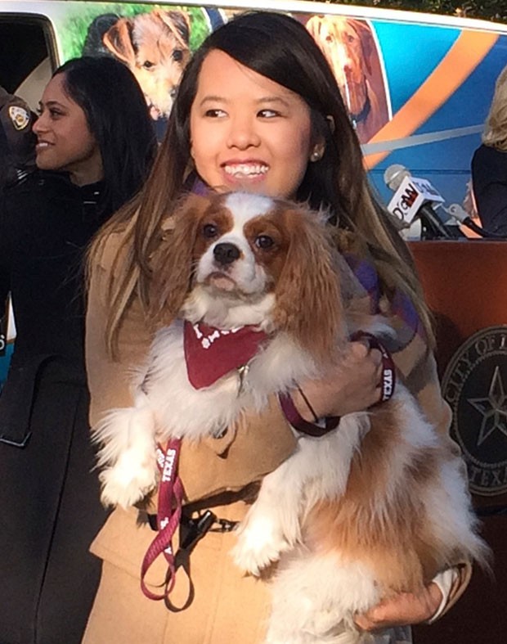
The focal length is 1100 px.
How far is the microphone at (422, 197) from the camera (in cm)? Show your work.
Opposite edges: (388, 166), (450, 239)
True size parallel to the image plane: about 38.1 cm
Size in the image = sqrt((450 - 388)^2 + (239 - 166)^2) = 96 px
Depth = focal length * true size / size in the image = 1100 * 38.1 / 96 = 436.6 cm
